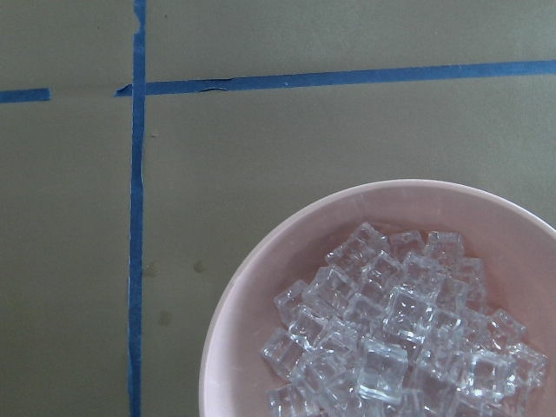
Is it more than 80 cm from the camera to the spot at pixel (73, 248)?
No
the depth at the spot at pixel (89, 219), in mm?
About 305 mm
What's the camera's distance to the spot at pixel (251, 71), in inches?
About 12.1 in
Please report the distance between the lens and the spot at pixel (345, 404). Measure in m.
About 0.229 m
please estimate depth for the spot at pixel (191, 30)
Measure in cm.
About 31.3 cm
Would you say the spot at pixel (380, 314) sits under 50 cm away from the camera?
Yes
